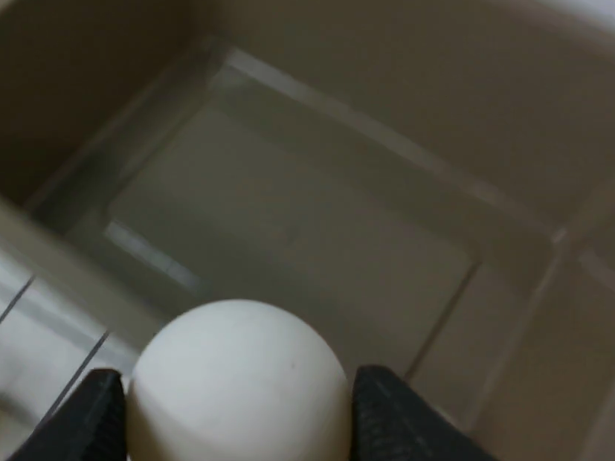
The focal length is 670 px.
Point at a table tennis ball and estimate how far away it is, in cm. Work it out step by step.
Location: (239, 394)
Edge pixels: (127, 400), (348, 400)
Size in pixels = 348 - 127 = 221 px
Real size ≈ 3.6 cm
Depth = focal length × real size / size in pixels = 670 × 3.6 / 221 = 10.9 cm
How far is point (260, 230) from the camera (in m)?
0.344
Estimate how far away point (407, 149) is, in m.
0.370
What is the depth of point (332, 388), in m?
0.108
